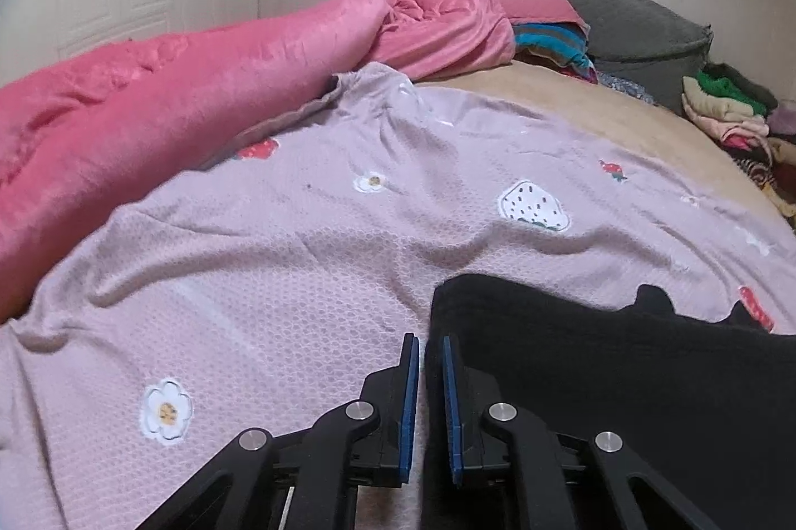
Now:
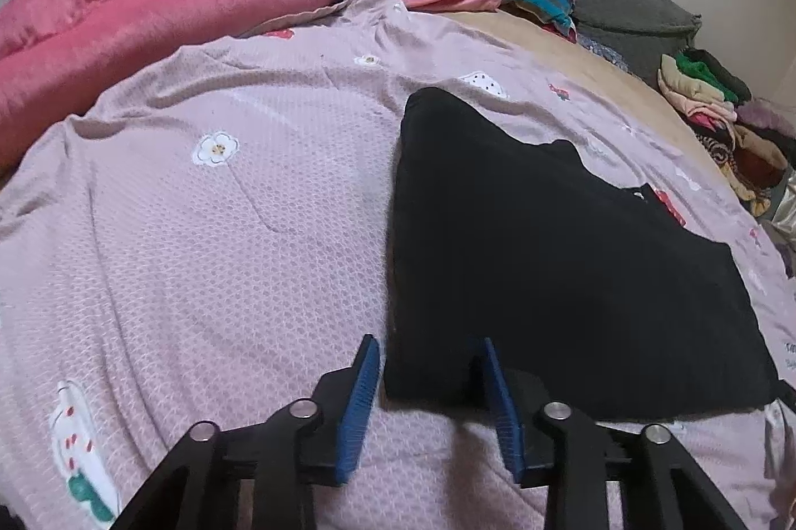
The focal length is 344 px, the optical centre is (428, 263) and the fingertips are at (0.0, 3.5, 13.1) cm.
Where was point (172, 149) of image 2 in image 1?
[118, 401]
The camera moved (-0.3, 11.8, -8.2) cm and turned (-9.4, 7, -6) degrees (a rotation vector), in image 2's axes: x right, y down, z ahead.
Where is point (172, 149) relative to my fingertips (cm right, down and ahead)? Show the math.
Same point in image 1: (118, 401)
Lens distortion: too large to triangulate
Depth by eye ≈ 18.2 cm
Right of the camera ≈ -18.1 cm
Down from the camera ≈ -8.0 cm
From the fingertips = (right, down, depth) - fingertips = (-18.1, -8.0, 18.2) - (0.0, 3.5, 13.1) = (-18.1, -11.5, 5.1) cm
Would the fingertips close on that exact spot? no
